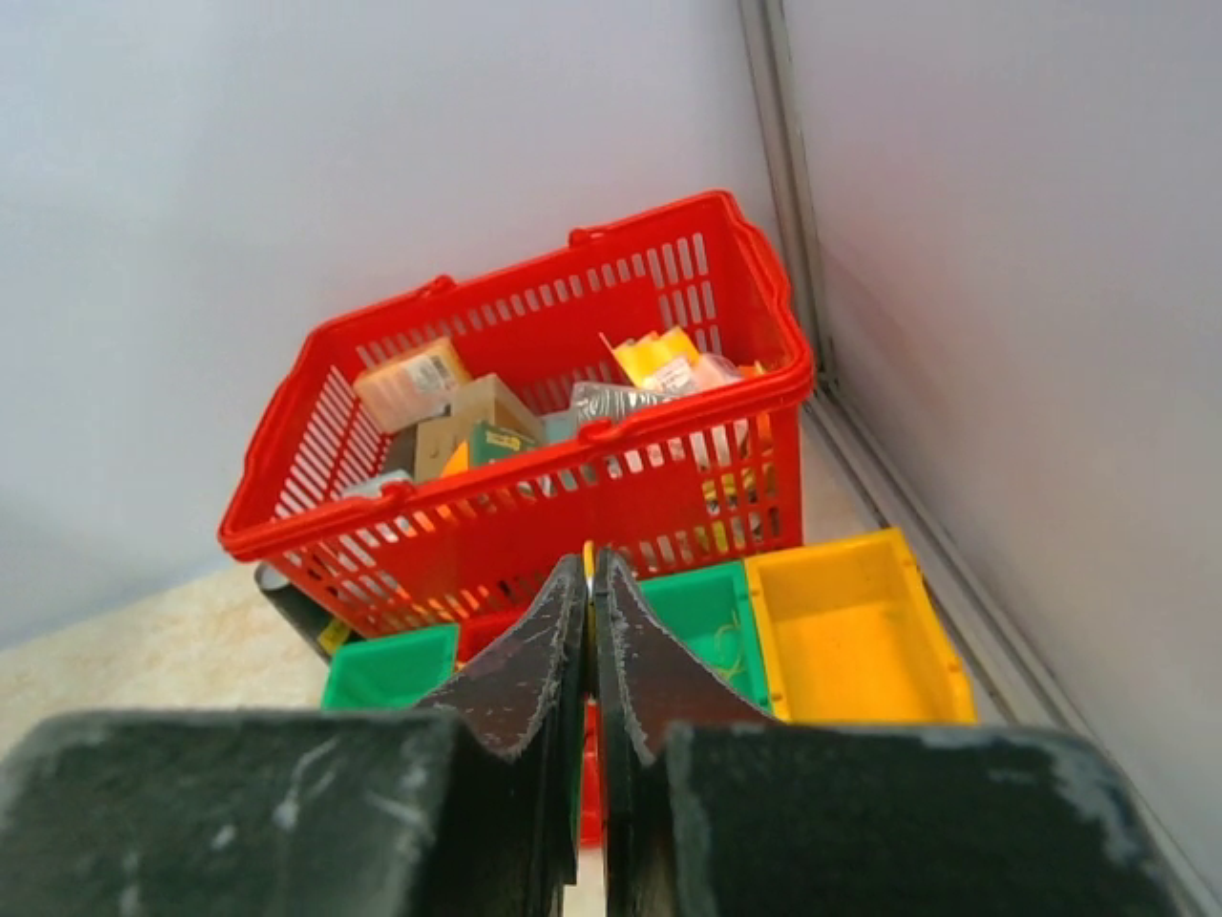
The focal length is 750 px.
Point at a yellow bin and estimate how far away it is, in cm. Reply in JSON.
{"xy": [854, 644], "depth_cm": 59.0}
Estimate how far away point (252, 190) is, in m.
0.688
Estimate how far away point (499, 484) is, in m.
0.511
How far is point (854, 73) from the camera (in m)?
0.559
